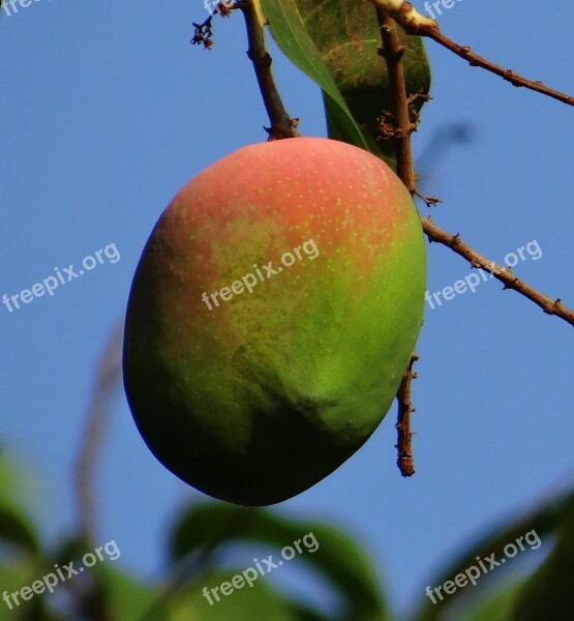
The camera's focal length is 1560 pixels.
To fit around the mango located at (275, 318), the fingers should spread 8.2 cm.
The camera sees the mango located at (275, 318) at a depth of 43.6 cm.
